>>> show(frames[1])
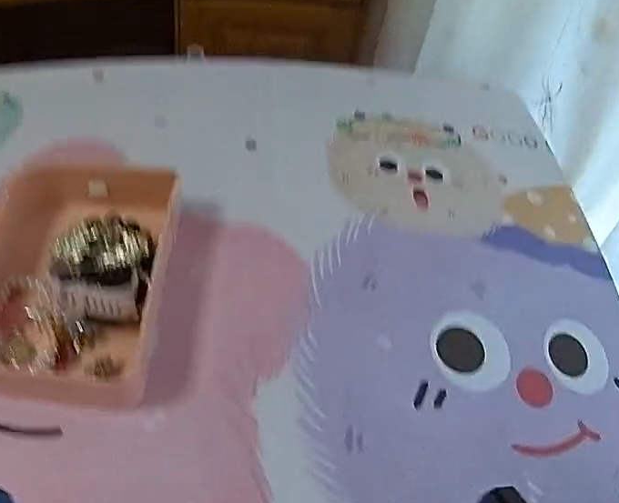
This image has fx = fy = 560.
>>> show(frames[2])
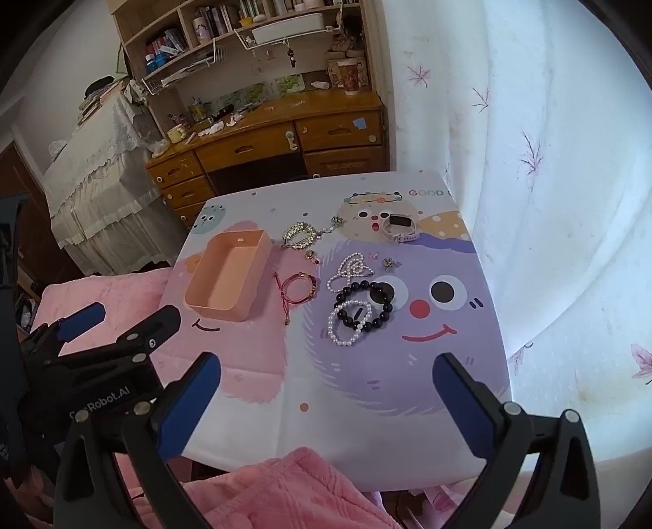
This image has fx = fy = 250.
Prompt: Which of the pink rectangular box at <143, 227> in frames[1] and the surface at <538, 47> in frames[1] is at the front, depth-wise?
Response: the pink rectangular box at <143, 227> in frames[1]

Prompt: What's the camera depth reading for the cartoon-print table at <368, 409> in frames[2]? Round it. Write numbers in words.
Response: eleven inches

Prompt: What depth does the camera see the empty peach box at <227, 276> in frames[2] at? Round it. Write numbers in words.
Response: nineteen inches

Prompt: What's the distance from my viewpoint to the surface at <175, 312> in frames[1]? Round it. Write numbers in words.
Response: fifteen inches

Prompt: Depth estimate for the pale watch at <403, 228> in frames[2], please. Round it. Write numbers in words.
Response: nineteen inches

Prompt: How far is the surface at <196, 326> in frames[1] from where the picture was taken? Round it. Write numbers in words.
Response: fifteen inches

